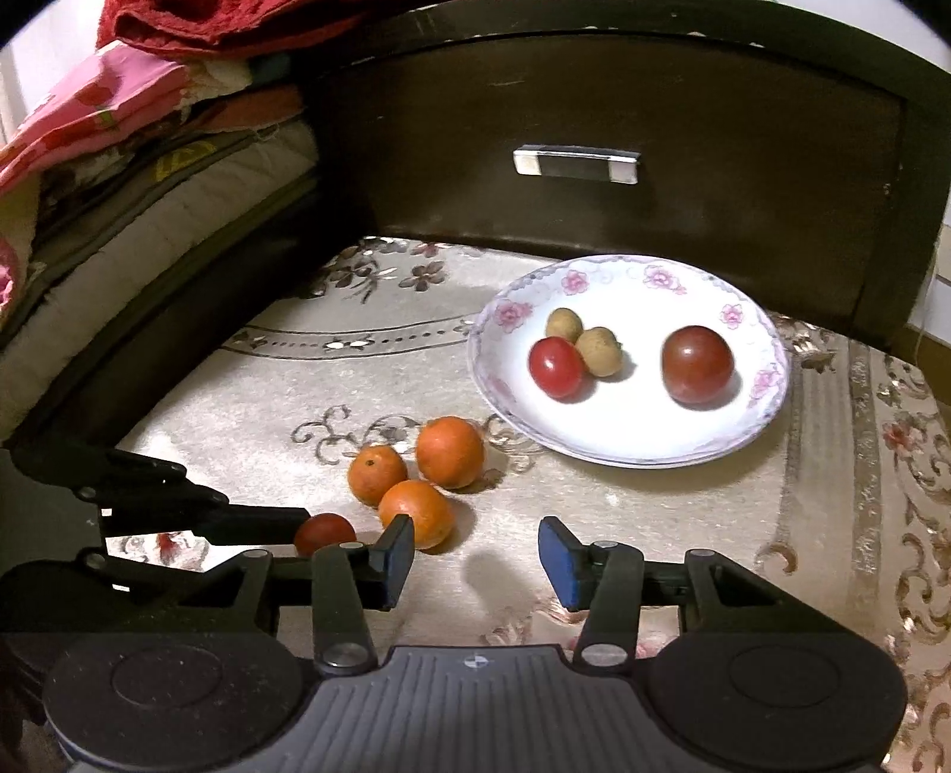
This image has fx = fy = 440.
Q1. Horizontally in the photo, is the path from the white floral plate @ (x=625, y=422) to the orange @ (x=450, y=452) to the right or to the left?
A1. left

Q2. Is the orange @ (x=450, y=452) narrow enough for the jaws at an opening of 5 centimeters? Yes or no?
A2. yes

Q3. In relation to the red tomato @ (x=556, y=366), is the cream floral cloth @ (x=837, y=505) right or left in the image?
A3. right

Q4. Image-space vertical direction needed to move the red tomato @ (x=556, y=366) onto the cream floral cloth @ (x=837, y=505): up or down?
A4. down

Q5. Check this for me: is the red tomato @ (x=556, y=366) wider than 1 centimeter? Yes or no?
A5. yes

